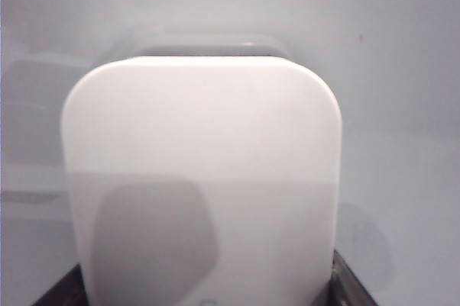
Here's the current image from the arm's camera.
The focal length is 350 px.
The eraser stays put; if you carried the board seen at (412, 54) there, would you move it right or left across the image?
left
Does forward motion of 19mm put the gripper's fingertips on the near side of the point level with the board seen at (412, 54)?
yep
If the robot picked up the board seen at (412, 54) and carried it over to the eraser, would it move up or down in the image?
down
